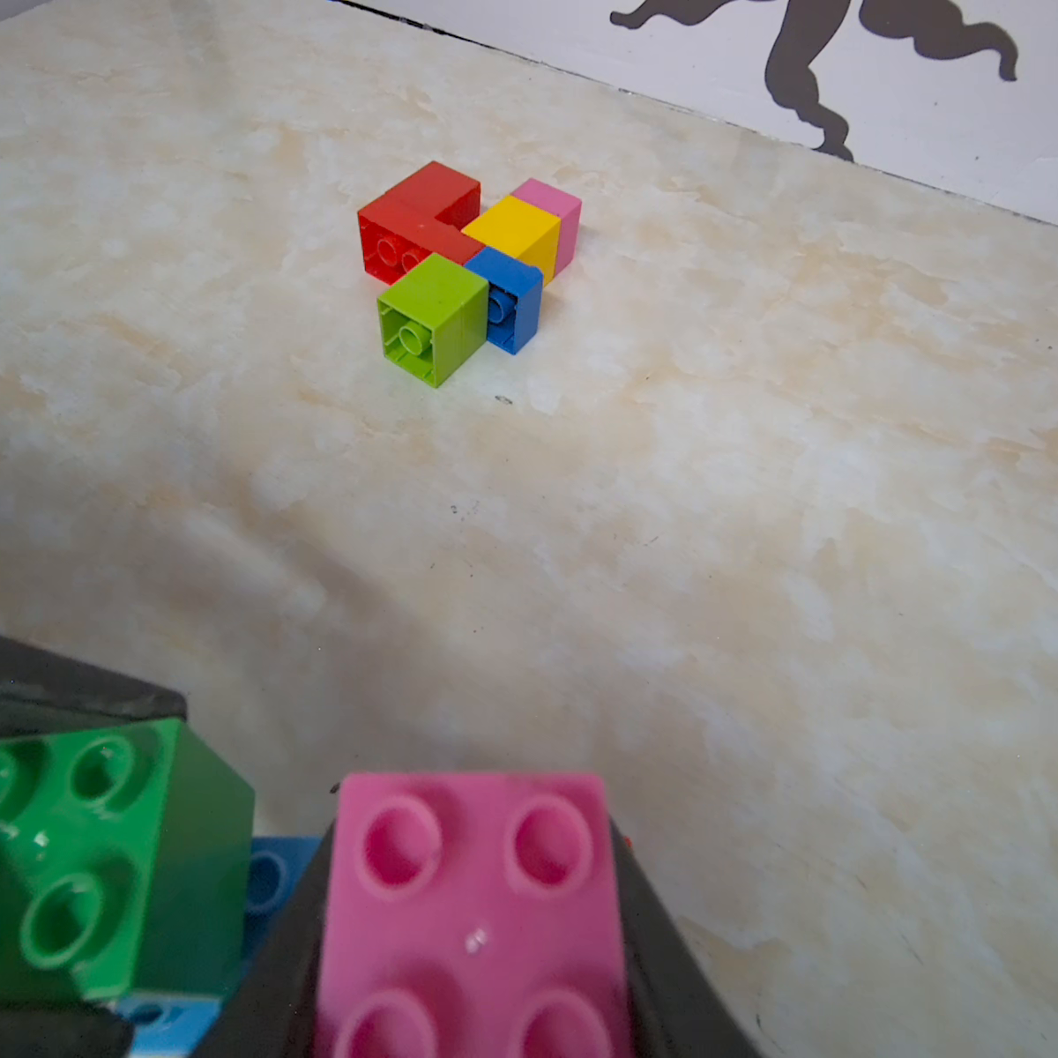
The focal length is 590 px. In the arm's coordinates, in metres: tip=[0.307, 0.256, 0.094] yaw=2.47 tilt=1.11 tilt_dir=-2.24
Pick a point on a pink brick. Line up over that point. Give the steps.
Pink brick: at (473, 907)
Spot straight below the gripper: (477, 847)
Gap right in the picture ≈ -0.001 m
Gap up in the picture ≈ -0.010 m
Picture right, in the arm's axes = (cos(yaw), sin(yaw)) = (cos(2.47), sin(2.47)) = (-0.783, 0.622)
Picture up, in the arm's axes = (-sin(yaw), cos(yaw)) = (-0.622, -0.783)
Move = gap right × picture right + gap up × picture up = -0.001 × (-0.783, 0.622) + (-0.010) × (-0.622, -0.783) = (0.007, 0.007) m
Goal = tip + move = (0.307, 0.256) + (0.007, 0.007) = (0.314, 0.263) m
Distance to move = √(0.007² + 0.007²) = 0.010 m
Lined up already (within 0.02 m)? 0.010 < 0.02, so yes
